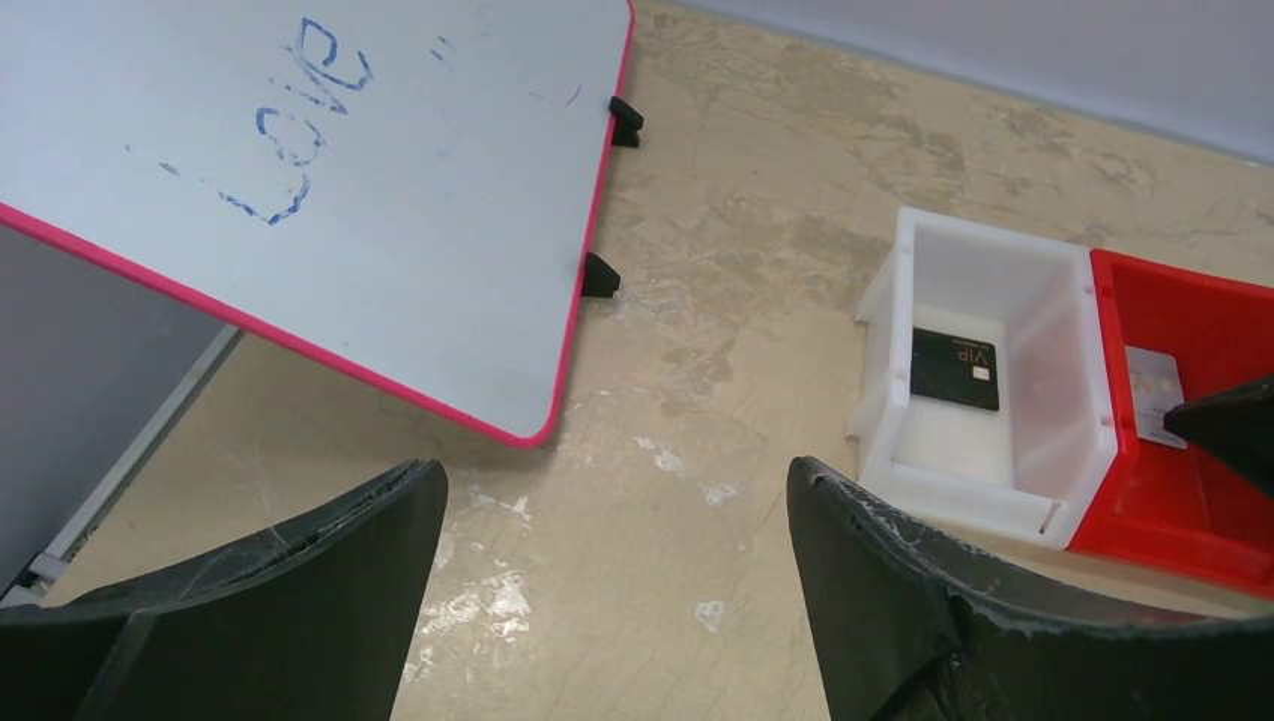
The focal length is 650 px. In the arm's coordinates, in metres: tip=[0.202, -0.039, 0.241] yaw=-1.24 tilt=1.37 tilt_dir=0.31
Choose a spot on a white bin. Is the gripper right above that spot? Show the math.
White bin: at (1019, 289)
Where the gripper would land: (601, 633)
Offset right in the picture ≈ 0.270 m
Offset up in the picture ≈ 0.208 m
Picture right, in the arm's axes = (cos(yaw), sin(yaw)) = (cos(-1.24), sin(-1.24)) = (0.325, -0.946)
Picture up, in the arm's axes = (-sin(yaw), cos(yaw)) = (0.946, 0.325)
Move = offset right × picture right + offset up × picture up = 0.270 × (0.325, -0.946) + 0.208 × (0.946, 0.325) = (0.285, -0.188) m
Goal = tip + move = (0.202, -0.039) + (0.285, -0.188) = (0.487, -0.227) m
Length of the move = √(0.285² + (-0.188)²) = 0.341 m
Lined up (within 0.02 m)? 0.341 ≥ 0.02, so no
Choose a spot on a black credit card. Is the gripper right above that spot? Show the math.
Black credit card: at (953, 361)
Where the gripper would land: (601, 633)
Offset right in the picture ≈ 0.234 m
Offset up in the picture ≈ 0.173 m
Picture right, in the arm's axes = (cos(yaw), sin(yaw)) = (cos(-1.24), sin(-1.24)) = (0.325, -0.946)
Picture up, in the arm's axes = (-sin(yaw), cos(yaw)) = (0.946, 0.325)
Move = offset right × picture right + offset up × picture up = 0.234 × (0.325, -0.946) + 0.173 × (0.946, 0.325) = (0.240, -0.165) m
Goal = tip + move = (0.202, -0.039) + (0.240, -0.165) = (0.442, -0.204) m
Length of the move = √(0.240² + (-0.165)²) = 0.291 m
Lined up (within 0.02 m)? 0.291 ≥ 0.02, so no
